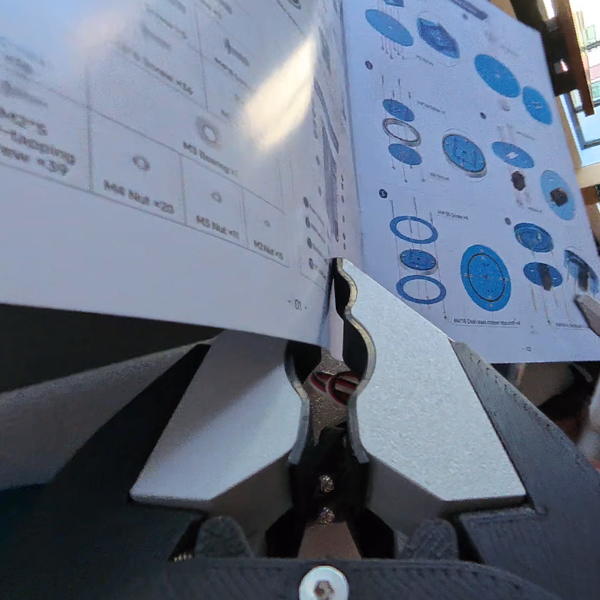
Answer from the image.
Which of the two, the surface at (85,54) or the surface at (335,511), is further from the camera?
surface at (335,511)
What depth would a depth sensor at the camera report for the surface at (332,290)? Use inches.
5.1
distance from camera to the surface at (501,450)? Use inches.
2.7
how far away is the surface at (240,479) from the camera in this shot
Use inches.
2.7
